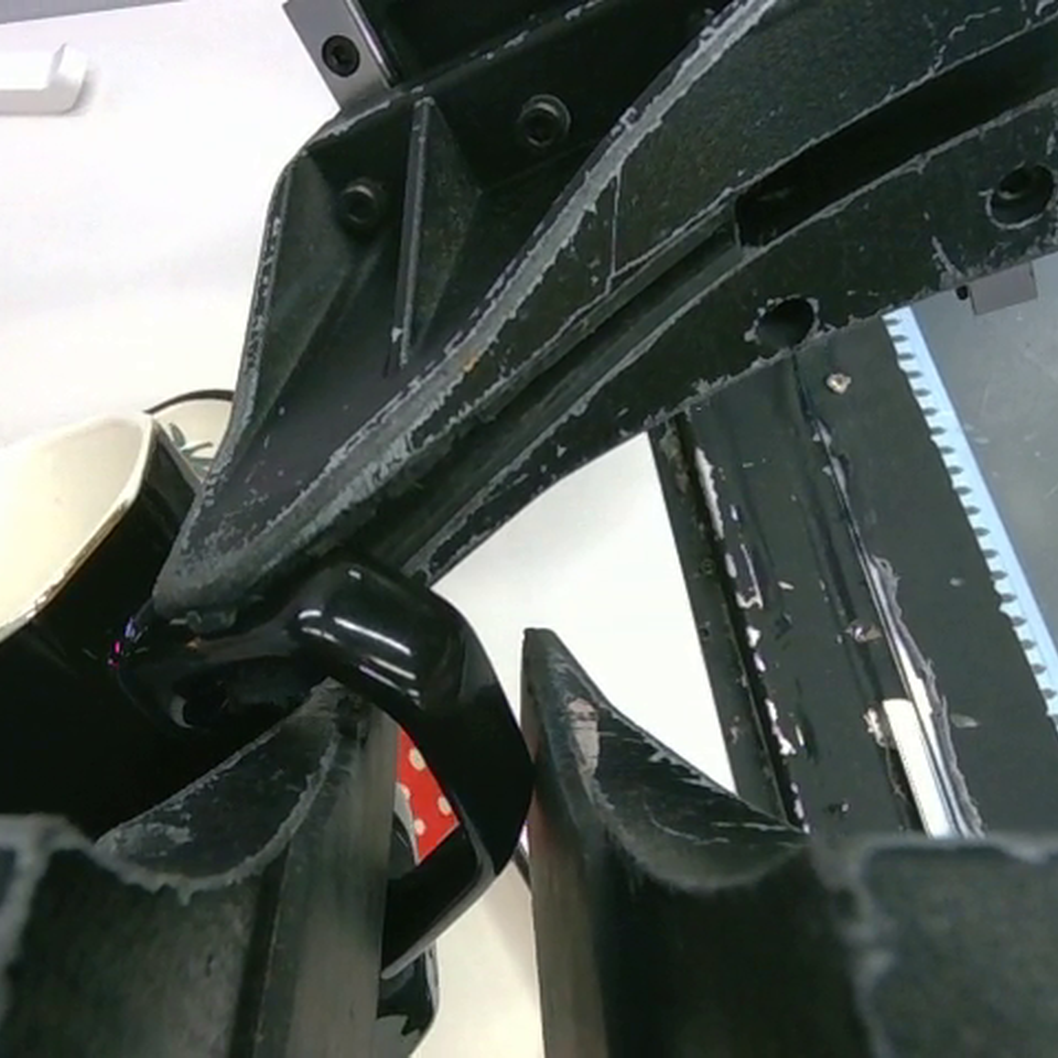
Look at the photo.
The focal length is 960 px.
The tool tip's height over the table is 25.0 cm.
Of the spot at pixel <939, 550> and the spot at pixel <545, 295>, the spot at pixel <939, 550> is lower.
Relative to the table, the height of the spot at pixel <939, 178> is 30.5 cm.
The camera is 39.3 cm above the table.
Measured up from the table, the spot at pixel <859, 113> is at 31.3 cm.
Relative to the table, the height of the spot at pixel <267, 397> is 29.1 cm.
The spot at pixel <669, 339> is 29.7 cm above the table.
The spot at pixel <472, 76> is 30.4 cm above the table.
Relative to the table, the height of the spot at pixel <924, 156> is 30.7 cm.
